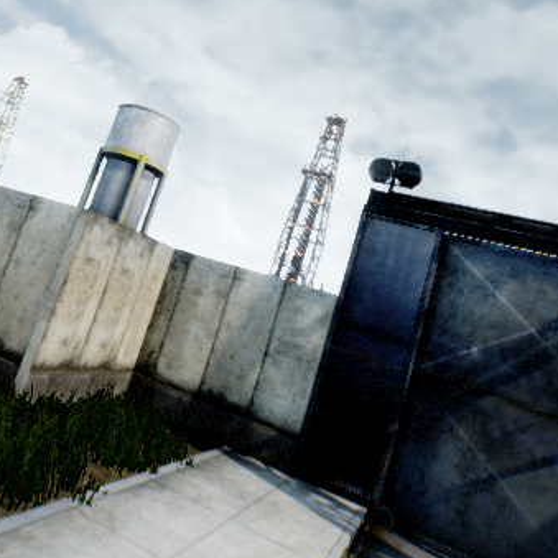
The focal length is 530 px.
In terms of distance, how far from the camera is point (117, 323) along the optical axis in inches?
445

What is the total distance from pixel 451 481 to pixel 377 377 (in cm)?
213

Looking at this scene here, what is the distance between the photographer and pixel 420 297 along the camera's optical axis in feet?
35.5

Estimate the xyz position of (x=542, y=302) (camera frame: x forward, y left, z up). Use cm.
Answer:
(1025, -489, -36)

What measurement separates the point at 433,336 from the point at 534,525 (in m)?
3.40

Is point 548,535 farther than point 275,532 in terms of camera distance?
Yes

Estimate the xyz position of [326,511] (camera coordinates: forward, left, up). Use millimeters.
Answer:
(9617, -775, -3836)

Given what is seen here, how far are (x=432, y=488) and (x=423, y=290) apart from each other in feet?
11.7

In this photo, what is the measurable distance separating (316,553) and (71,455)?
3.63m

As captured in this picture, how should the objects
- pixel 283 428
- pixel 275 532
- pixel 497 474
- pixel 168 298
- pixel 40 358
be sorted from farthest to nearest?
pixel 168 298 > pixel 283 428 > pixel 497 474 > pixel 40 358 > pixel 275 532

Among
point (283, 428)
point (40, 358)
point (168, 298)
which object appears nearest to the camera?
point (40, 358)

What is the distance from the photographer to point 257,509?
857cm

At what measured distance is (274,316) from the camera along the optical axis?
38.2ft

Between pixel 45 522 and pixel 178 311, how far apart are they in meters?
6.60

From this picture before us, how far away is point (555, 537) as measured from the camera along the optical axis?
9.74 meters

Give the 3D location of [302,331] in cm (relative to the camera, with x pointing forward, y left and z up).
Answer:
(1141, -46, -104)

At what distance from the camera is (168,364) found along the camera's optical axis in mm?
12173

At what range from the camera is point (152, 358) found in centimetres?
1232

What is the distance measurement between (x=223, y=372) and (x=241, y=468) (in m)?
2.12

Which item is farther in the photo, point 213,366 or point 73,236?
point 213,366

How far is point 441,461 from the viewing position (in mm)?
10392

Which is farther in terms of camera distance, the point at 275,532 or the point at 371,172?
the point at 371,172

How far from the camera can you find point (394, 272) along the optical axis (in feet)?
36.2
